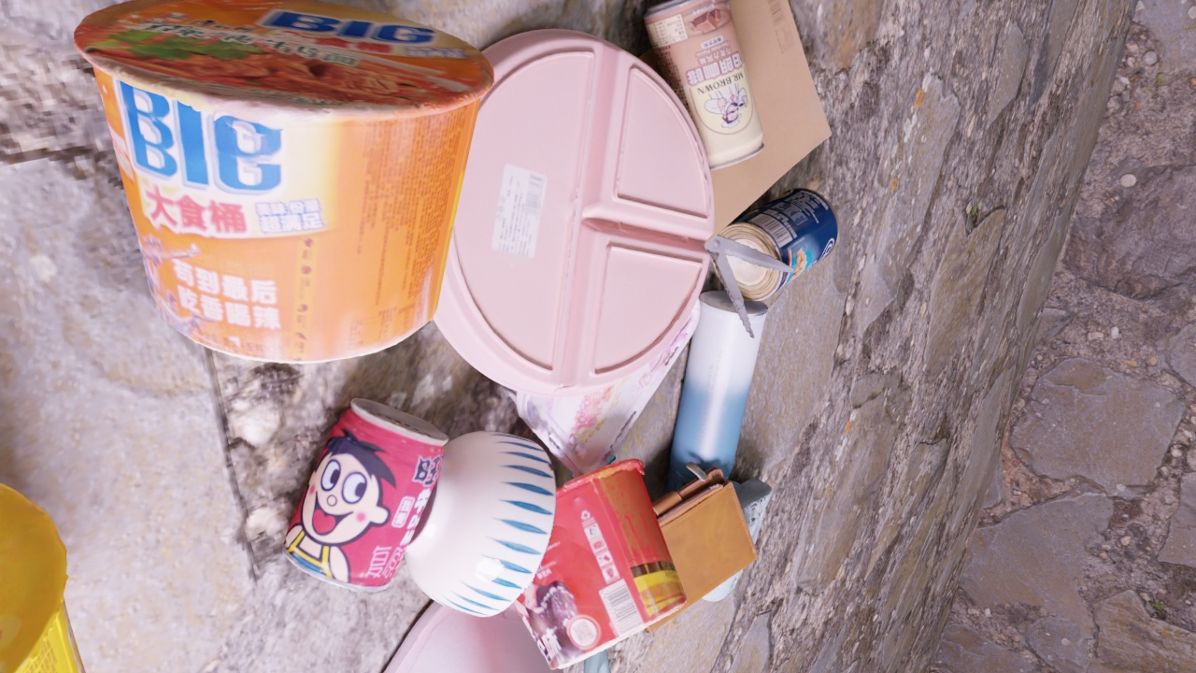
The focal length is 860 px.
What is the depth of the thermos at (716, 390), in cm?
81.8
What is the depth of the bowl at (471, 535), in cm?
54.0
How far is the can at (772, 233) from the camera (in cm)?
79.5
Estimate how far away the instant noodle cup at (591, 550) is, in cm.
62.0
